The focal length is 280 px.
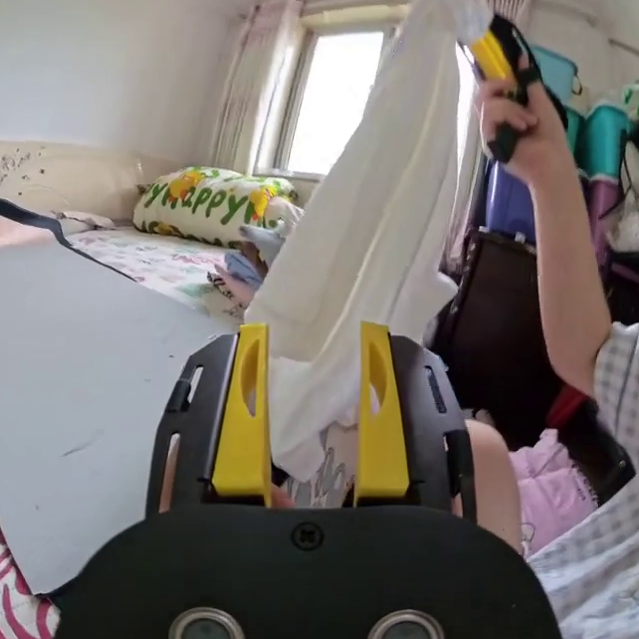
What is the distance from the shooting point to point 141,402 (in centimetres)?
28.2

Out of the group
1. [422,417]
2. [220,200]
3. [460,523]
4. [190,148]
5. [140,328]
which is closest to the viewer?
[460,523]

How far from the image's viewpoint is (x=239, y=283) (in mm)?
689

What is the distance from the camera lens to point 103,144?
1.49 meters

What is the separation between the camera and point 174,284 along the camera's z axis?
2.335 ft

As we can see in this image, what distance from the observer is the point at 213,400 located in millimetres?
81

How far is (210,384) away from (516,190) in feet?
3.90

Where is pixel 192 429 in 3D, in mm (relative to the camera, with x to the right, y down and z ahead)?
(-37, 32, 72)

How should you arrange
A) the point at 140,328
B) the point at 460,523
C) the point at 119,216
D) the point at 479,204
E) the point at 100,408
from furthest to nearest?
the point at 119,216, the point at 479,204, the point at 140,328, the point at 100,408, the point at 460,523

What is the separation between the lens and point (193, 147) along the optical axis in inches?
87.38

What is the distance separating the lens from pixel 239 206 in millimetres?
1423

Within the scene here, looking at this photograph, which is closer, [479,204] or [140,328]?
[140,328]

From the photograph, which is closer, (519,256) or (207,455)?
(207,455)

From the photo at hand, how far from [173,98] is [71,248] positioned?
6.202 ft

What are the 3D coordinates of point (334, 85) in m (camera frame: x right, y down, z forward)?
(0.129, -1.896, 1.798)

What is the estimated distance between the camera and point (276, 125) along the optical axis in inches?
77.81

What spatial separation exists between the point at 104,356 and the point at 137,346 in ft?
0.19

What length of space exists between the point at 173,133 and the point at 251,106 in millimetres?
802

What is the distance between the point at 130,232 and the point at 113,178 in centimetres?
70.3

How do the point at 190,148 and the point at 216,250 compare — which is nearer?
the point at 216,250

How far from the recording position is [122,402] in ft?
0.89

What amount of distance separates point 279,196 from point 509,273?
1.28 metres

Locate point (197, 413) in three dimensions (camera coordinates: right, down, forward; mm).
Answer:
(-37, 28, 77)
